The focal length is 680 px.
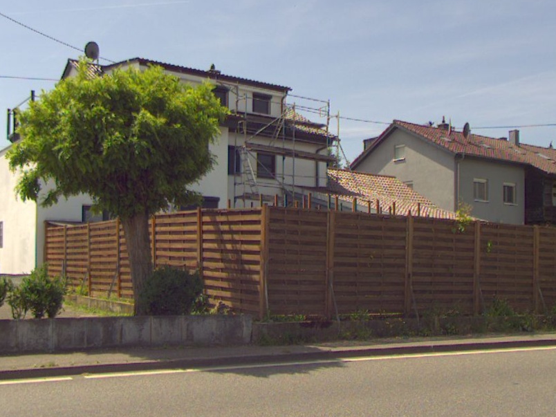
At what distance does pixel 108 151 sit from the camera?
31.9 feet

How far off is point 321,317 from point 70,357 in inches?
182

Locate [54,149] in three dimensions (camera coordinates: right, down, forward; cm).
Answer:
(-336, -87, 1001)

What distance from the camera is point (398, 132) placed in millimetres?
44406

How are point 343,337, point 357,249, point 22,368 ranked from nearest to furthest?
point 22,368 < point 343,337 < point 357,249

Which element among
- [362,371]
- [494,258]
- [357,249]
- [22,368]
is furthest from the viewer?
[494,258]

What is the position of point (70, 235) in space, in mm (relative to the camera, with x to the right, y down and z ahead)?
(-5665, 697, 18127)

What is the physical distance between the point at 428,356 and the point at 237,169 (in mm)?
20856

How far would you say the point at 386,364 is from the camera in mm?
9256

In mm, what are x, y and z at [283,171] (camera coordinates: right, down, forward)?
(172, -1644, 31873)

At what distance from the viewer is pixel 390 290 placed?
1282 centimetres

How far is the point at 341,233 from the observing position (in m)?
12.2

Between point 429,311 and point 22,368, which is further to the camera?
point 429,311

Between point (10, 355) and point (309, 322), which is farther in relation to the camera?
point (309, 322)

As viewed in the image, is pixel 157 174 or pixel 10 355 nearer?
pixel 10 355

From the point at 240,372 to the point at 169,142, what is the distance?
3763mm

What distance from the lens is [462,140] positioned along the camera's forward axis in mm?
43962

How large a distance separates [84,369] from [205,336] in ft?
8.94

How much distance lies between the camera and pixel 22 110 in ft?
34.2

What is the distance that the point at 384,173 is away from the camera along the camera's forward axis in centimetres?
3836

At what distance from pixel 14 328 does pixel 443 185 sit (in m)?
35.1

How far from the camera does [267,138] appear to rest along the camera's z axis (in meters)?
31.4

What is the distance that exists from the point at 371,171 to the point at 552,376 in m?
29.2
